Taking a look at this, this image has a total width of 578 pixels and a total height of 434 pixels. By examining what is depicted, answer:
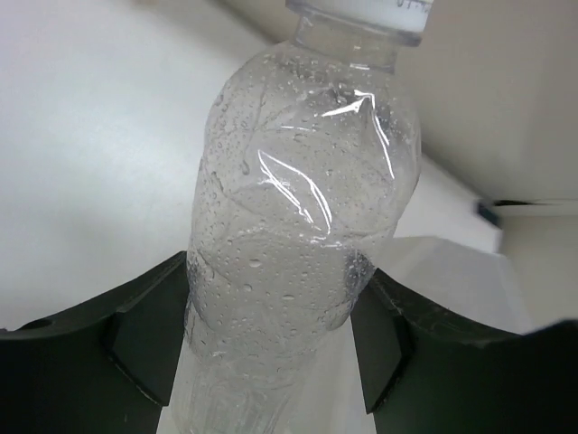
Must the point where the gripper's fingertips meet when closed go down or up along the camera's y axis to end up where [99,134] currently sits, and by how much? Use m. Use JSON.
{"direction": "up", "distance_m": 0.113}

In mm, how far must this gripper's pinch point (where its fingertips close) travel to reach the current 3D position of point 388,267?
128

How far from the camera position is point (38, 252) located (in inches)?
14.41

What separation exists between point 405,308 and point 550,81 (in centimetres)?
46.8

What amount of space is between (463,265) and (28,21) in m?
0.47

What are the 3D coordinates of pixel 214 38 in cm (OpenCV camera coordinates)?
(-8.8, -23.6, 45.7)

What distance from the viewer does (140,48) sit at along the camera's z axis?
0.41 metres

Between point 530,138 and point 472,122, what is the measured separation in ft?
0.29

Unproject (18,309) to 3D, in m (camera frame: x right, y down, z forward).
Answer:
(-0.269, 0.091, 0.358)

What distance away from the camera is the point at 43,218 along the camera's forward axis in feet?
1.21

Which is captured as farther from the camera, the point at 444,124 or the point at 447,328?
the point at 444,124

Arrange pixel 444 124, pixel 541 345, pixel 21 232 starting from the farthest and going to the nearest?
pixel 444 124
pixel 21 232
pixel 541 345

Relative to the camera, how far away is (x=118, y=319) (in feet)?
0.27

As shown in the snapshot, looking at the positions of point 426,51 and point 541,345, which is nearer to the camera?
point 541,345

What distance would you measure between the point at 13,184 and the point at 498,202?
34.79 inches

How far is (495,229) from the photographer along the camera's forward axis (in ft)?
2.66

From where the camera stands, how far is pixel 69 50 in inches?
14.76

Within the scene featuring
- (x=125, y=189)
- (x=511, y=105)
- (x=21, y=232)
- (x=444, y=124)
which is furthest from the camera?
(x=444, y=124)

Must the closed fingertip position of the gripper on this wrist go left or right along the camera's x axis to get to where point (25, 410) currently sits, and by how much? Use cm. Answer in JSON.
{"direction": "left", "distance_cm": 3.7}

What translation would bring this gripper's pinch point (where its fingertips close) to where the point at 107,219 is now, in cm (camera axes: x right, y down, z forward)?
(-19.2, -1.8, 24.9)

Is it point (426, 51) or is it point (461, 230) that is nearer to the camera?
point (426, 51)

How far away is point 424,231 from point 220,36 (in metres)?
0.49

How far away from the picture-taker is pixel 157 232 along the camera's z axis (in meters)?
0.43

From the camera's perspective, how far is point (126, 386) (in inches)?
3.44

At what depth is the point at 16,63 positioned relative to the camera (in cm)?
35.2

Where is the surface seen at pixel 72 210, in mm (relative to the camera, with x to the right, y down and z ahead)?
(-227, -11, 381)
